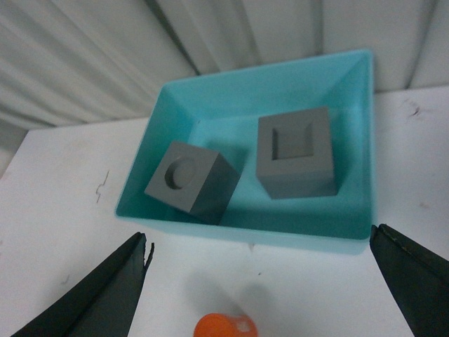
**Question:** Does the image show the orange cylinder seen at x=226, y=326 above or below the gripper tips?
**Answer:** In the image, the orange cylinder seen at x=226, y=326 is below the gripper tips.

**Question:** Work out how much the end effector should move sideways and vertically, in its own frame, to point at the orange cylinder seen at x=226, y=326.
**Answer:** The alignment correction needed for the orange cylinder seen at x=226, y=326 in gripper coordinates is 0.7 centimeters to the left and 20.5 centimeters down.

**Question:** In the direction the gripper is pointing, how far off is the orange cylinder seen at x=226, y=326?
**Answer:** Moving straight along its axis, the tool tip reaches the level of the orange cylinder seen at x=226, y=326 after 8.8 centimeters.

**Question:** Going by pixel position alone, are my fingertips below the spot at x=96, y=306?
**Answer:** No.

